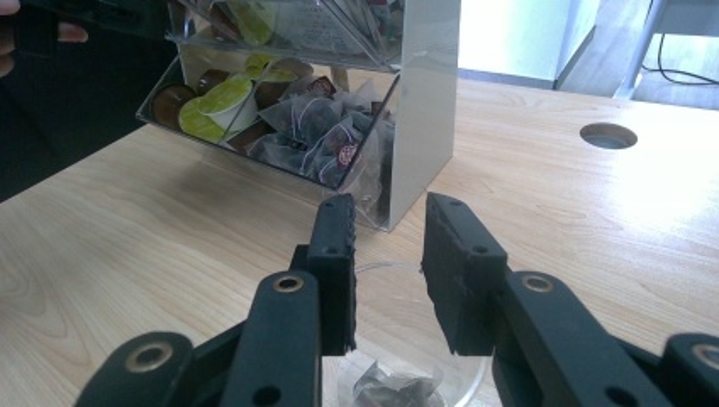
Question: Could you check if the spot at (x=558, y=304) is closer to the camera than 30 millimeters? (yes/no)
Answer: no

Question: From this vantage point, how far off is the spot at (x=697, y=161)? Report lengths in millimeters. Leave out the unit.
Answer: 327

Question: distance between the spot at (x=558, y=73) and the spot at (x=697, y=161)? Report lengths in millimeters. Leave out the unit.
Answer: 1639

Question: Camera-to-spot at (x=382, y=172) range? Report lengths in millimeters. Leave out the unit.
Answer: 282

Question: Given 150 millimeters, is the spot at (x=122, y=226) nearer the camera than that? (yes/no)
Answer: no

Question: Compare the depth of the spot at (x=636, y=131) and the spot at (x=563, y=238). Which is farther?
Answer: spot at (x=636, y=131)

